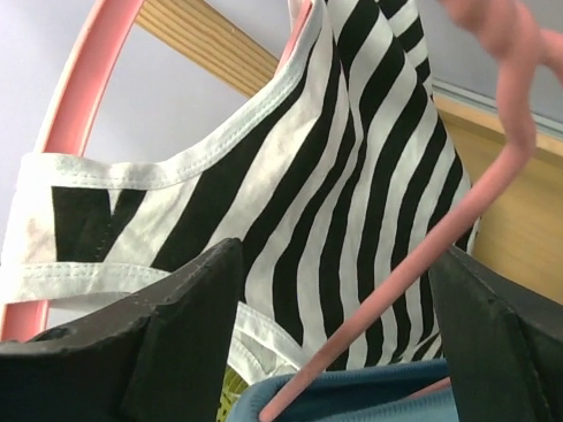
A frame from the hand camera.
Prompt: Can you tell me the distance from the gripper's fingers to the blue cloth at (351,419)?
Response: About 56 millimeters from the blue cloth at (351,419).

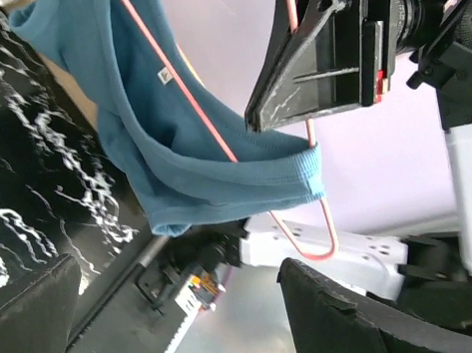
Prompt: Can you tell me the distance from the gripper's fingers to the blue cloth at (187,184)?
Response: About 183 millimeters from the blue cloth at (187,184).

